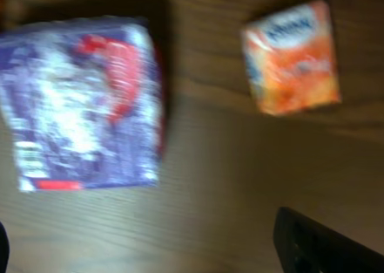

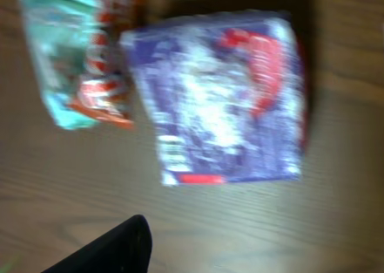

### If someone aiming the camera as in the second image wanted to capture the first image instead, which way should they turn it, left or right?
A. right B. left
A. right

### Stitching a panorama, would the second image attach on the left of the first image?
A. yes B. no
A. yes

